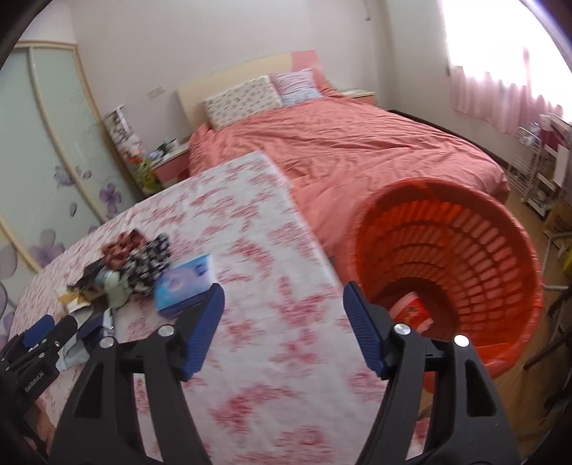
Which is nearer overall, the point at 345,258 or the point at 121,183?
the point at 345,258

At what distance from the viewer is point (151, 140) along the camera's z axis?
1854 mm

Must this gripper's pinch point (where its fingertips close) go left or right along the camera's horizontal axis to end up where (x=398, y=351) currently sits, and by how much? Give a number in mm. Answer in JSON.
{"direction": "right", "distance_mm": 41}

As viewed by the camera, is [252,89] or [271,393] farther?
[252,89]

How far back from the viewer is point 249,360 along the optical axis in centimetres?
15.8

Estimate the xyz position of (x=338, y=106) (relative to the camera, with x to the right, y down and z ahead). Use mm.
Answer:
(433, -1028, 1533)

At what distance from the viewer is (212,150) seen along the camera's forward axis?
1.354 meters

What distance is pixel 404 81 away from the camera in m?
2.029

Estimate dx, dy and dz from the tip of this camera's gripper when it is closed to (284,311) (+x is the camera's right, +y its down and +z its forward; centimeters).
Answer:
(-0.1, 3.2, 5.6)

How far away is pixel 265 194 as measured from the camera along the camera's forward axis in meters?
0.325

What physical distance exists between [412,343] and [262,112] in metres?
2.073

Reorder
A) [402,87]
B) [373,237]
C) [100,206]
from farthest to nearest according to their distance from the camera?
1. [402,87]
2. [100,206]
3. [373,237]

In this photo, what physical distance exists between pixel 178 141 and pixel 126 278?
220.1cm

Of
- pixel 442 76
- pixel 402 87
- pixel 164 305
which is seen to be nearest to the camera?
pixel 164 305

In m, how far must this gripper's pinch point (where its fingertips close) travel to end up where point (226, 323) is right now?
0.093

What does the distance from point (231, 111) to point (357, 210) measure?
6.214 ft

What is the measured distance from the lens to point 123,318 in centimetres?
21.1

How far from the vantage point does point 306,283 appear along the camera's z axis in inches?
7.92

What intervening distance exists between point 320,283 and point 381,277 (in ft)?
0.773

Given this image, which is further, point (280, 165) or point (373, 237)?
point (280, 165)

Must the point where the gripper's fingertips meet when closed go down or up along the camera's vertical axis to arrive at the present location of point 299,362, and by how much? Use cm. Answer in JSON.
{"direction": "down", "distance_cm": 6.3}

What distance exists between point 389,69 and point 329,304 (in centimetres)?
331.2

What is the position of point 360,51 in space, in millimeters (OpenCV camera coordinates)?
(943, -2259, 1904)

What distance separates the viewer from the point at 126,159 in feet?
5.619

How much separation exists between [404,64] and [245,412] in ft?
10.607

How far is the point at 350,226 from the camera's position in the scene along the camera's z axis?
24.9 cm

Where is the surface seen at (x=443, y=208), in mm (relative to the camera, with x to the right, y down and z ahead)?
(251, -40, 280)
